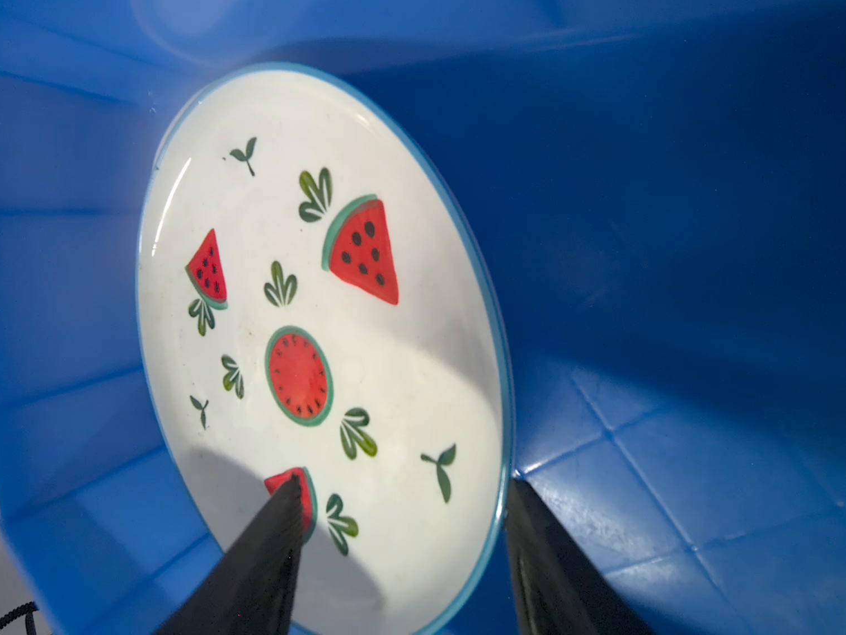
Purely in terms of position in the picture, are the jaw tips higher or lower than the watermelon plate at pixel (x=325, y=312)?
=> lower
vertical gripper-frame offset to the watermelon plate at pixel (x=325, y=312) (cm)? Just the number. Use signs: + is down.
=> -1.5
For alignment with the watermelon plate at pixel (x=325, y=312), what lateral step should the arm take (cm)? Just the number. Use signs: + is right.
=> -2.8
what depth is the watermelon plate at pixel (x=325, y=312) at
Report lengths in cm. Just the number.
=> 14.4
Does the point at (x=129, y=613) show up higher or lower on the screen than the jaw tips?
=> lower
